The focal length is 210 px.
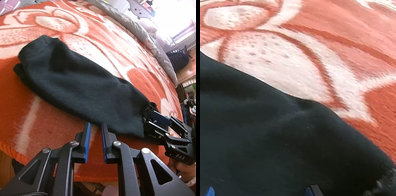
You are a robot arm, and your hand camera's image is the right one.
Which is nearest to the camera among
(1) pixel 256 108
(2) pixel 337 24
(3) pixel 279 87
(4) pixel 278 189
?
(4) pixel 278 189

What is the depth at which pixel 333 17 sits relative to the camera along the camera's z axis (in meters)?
0.436

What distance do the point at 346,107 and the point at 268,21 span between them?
0.270m

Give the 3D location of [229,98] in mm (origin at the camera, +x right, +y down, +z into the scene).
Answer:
(-81, 0, 238)

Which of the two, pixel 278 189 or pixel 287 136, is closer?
pixel 278 189

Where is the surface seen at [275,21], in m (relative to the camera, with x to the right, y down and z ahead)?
(-0.041, -0.164, 0.419)

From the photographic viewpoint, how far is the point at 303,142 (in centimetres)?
19.1

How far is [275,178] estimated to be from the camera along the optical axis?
0.170 m

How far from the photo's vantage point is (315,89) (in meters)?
0.282

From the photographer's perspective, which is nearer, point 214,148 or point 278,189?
point 278,189

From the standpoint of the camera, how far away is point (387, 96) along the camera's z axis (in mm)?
275

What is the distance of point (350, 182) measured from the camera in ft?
0.527

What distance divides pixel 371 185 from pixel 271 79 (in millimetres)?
200

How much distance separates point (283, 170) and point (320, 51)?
9.05 inches

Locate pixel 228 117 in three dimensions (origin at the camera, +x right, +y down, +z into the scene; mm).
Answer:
(-77, 20, 219)

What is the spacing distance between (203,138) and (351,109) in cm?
18.1

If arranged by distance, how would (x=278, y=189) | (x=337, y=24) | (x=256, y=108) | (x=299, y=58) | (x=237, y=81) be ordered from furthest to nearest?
(x=337, y=24) > (x=299, y=58) > (x=237, y=81) > (x=256, y=108) > (x=278, y=189)

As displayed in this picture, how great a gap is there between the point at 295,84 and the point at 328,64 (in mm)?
71

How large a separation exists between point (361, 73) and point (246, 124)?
7.65 inches

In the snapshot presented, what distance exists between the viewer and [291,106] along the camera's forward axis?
0.228 metres

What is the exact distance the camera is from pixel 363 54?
34.3 centimetres

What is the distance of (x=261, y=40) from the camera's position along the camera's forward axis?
37.1 cm

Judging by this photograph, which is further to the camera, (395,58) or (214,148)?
(395,58)
